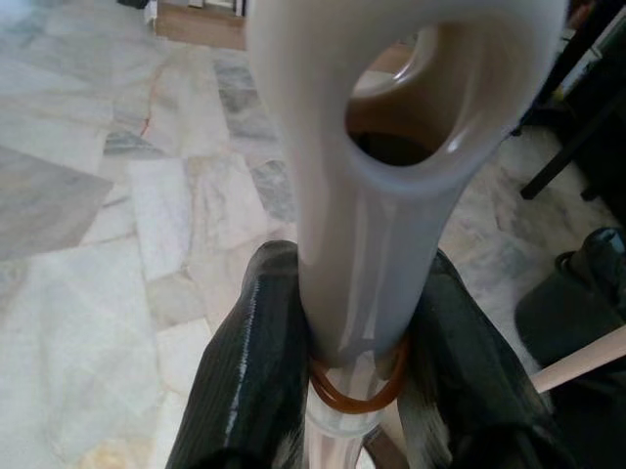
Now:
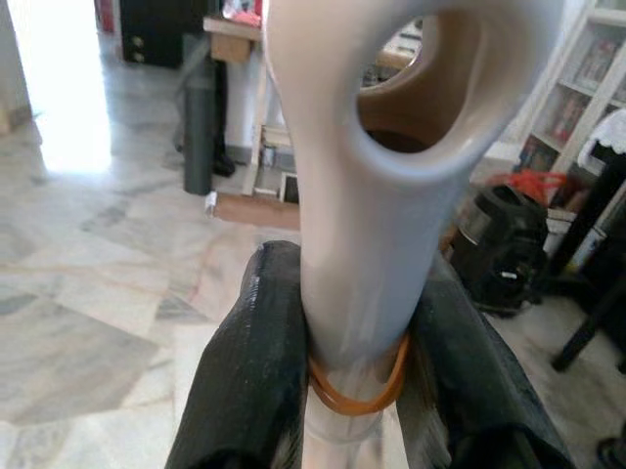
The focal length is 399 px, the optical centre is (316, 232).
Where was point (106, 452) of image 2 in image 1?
[72, 287]
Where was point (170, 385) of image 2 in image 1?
[132, 222]
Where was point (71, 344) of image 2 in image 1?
[9, 183]
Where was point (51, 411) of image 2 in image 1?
[3, 251]
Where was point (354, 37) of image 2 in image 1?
moved
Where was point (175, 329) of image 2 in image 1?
[129, 165]
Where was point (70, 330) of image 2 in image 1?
[4, 168]
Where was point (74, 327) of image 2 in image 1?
[8, 165]
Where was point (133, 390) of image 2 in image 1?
[91, 228]
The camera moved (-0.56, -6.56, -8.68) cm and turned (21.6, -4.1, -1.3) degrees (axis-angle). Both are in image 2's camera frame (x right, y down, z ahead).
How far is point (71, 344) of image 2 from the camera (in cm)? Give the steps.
Match in image 1: (9, 183)
Lens distortion: small
Corrected for the turn = (9, 183) rotated by (-21.6, 4.1, 1.3) degrees = (46, 328)
Disparity in x = 46 - 71 = -25 px
Pixels from centre = 46 - 316 = -270 px
Depth = (focal length · move right - pixels from centre · move ahead) / disparity = (399 · (-0.56) - (-270) · (-8.68)) / (-25) = (-223.44 - 2343.6) / (-25) = -2567.04 / (-25) = 102.7 cm
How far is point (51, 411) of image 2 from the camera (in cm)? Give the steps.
Match in image 1: (3, 251)
Lens distortion: small
Corrected for the turn = (3, 251) rotated by (-21.6, 4.1, 1.3) degrees = (20, 399)
Disparity in x = 20 - 51 = -31 px
Pixels from centre = 20 - 316 = -296 px
Depth = (focal length · move right - pixels from centre · move ahead) / disparity = (399 · (-0.56) - (-296) · (-8.68)) / (-31) = (-223.44 - 2569.28) / (-31) = -2792.72 / (-31) = 90.1 cm
